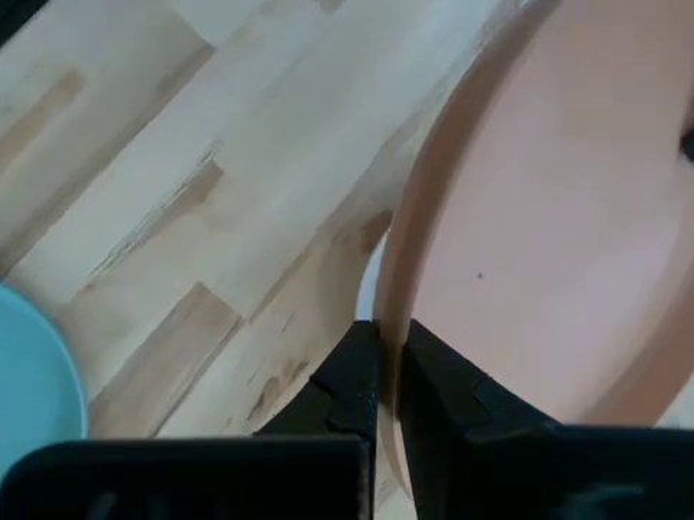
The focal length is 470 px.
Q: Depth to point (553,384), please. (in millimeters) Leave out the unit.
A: 158
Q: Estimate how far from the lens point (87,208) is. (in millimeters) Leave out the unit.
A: 286
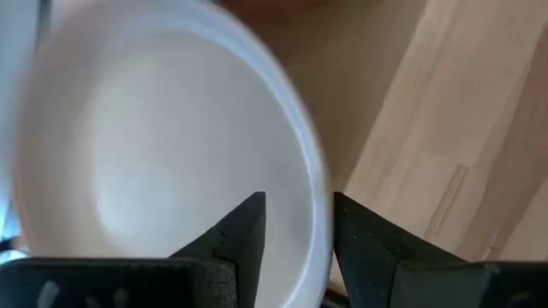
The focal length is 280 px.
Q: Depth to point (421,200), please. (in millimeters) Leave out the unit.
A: 269
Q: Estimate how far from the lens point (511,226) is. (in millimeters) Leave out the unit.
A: 254
